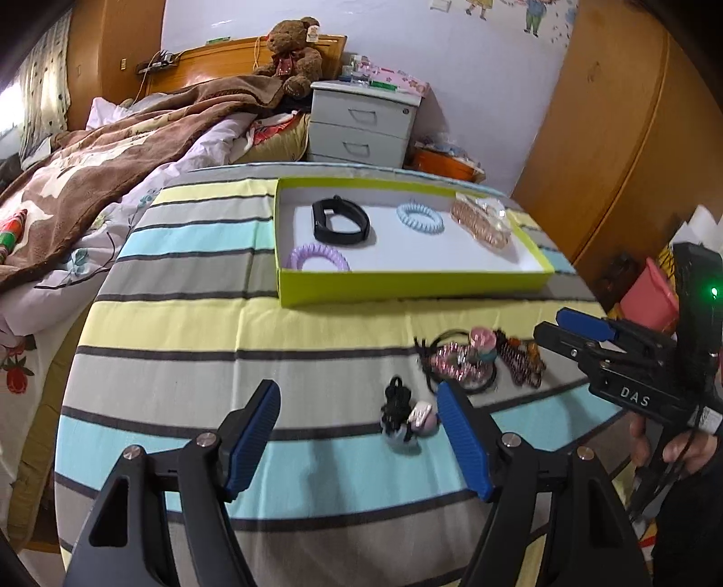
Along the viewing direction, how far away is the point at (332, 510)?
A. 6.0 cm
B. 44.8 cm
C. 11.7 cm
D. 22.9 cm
C
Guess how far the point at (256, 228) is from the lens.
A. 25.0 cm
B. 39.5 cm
A
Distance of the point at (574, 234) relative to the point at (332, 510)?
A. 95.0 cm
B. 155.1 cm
A
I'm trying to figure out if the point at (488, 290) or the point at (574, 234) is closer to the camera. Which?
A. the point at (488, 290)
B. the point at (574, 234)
A
